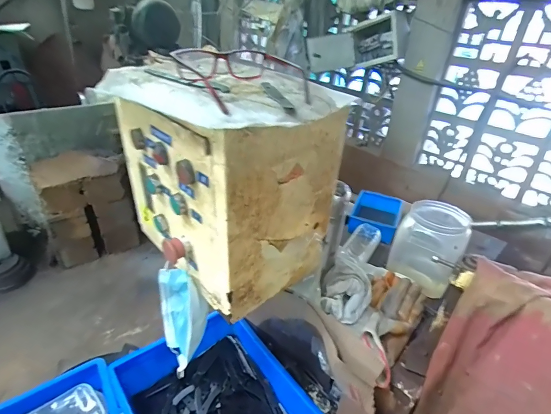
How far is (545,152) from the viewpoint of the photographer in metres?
1.895

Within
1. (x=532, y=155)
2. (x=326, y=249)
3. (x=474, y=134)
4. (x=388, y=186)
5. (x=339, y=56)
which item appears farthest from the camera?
(x=388, y=186)

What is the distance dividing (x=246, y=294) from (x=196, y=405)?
409mm

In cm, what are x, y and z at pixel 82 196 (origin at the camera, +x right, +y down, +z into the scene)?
(-110.2, -6.1, 186.5)

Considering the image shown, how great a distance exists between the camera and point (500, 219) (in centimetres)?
208.0

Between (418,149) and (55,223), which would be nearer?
(55,223)

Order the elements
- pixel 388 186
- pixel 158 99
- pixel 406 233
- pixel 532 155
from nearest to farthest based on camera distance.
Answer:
pixel 158 99 < pixel 406 233 < pixel 532 155 < pixel 388 186

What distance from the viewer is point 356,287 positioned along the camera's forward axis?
611 millimetres

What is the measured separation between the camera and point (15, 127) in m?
1.830

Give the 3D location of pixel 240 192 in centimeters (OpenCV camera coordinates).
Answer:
(-3.9, -1.6, 36.2)

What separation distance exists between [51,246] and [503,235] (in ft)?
8.863

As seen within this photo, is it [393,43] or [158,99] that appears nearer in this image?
[158,99]

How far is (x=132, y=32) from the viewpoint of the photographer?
2.390 meters

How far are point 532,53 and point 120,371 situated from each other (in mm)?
2439

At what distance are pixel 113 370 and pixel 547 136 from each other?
237.6 centimetres

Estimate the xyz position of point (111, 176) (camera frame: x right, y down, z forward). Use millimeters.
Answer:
(-939, -173, 1865)

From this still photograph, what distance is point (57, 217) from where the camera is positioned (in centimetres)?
172.0

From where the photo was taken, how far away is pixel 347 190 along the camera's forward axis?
0.604 m

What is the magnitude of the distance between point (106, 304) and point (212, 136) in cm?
167.9

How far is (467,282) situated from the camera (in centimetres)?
48.4

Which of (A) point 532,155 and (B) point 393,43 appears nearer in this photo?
(A) point 532,155

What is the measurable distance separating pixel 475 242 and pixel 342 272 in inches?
20.75

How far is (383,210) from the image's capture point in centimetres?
101.5
